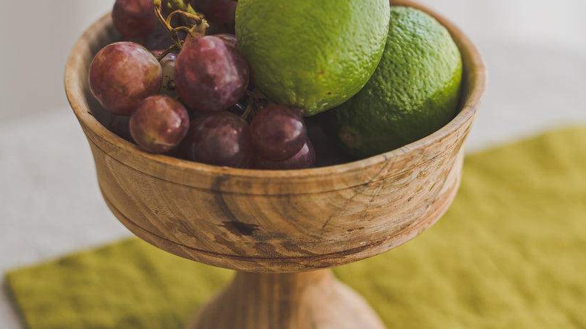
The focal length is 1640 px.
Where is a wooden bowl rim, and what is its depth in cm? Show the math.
Pixel: (274, 173)
Edges: (86, 131), (477, 106)
Size in pixels = √((477 - 86)² + (131 - 106)²) = 392 px
Physical size ≈ 14.3 cm
Depth = focal length × physical size / size in pixels = 1640 × 14.3 / 392 = 59.8 cm
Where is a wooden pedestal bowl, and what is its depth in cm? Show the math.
Pixel: (279, 249)
Edges: (102, 193), (379, 320)
Size in pixels = √((379 - 102)² + (320 - 193)²) = 305 px
Physical size ≈ 11.5 cm
Depth = focal length × physical size / size in pixels = 1640 × 11.5 / 305 = 61.8 cm
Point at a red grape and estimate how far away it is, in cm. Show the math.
Pixel: (210, 74)
Edges: (186, 41), (232, 105)
Size in pixels = √((232 - 186)² + (105 - 41)²) = 79 px
Physical size ≈ 2.8 cm
Depth = focal length × physical size / size in pixels = 1640 × 2.8 / 79 = 58.1 cm
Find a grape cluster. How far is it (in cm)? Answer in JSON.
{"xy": [194, 65], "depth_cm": 58.8}
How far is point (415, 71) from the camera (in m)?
0.63
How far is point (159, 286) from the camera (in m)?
0.77
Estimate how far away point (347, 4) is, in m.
0.60
